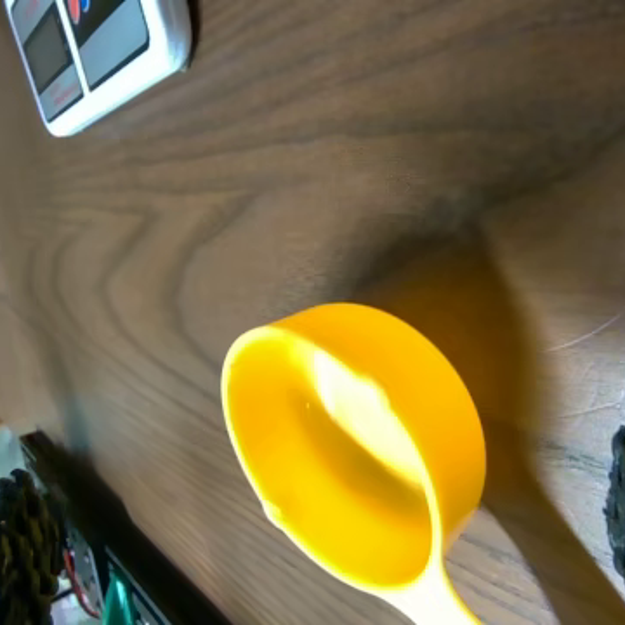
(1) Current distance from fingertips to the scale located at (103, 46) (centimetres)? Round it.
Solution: About 19 cm
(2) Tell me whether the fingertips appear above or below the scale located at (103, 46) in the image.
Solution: Below
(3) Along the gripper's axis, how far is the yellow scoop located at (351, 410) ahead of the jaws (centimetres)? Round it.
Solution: About 5 cm
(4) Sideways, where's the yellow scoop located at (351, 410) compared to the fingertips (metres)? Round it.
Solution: Right: 0.01 m
